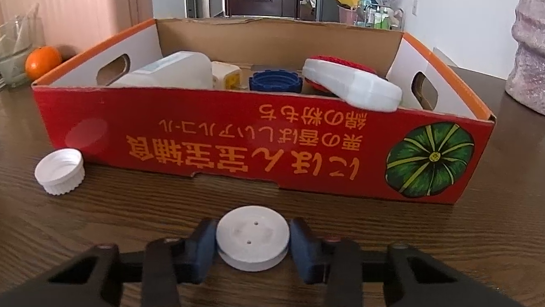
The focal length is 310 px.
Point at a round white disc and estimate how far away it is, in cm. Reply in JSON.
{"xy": [253, 238], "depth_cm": 14.3}
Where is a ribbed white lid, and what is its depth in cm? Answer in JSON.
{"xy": [60, 172], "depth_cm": 19.5}
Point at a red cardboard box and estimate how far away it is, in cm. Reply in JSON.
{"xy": [211, 145], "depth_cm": 18.8}
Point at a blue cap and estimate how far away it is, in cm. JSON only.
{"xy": [275, 82], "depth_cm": 29.7}
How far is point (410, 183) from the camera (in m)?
0.18
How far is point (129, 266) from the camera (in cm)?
8.8
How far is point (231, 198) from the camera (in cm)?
19.7
